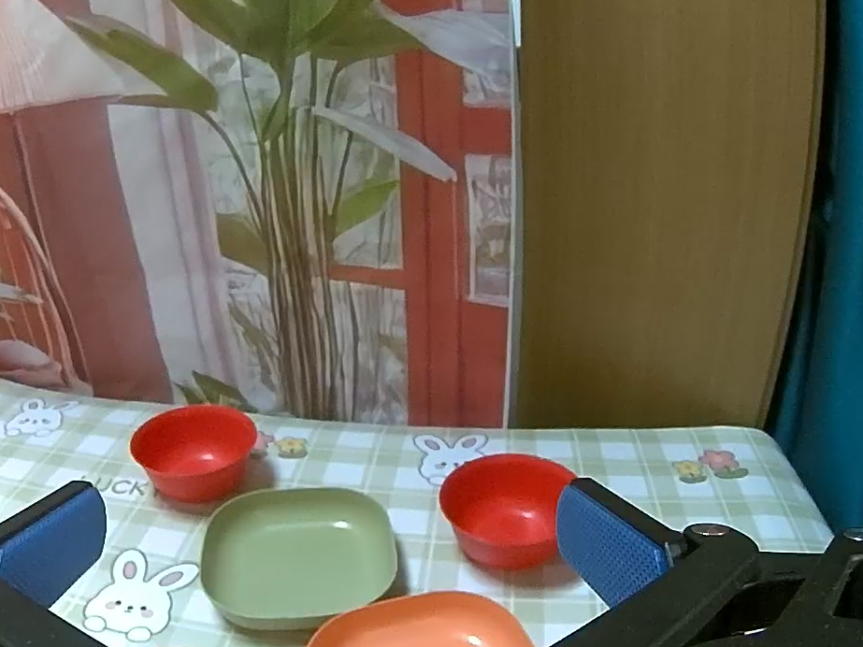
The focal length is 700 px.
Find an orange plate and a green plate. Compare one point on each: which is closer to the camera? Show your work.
Orange plate: pixel (433, 632), depth ≈ 45.4 cm
Green plate: pixel (297, 556), depth ≈ 54.8 cm
Compare the depths: 45.4 < 54.8
Answer: orange plate
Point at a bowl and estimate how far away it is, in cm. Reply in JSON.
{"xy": [500, 501], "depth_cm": 56.9}
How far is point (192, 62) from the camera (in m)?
0.626
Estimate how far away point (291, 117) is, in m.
0.642
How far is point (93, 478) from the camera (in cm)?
65.6
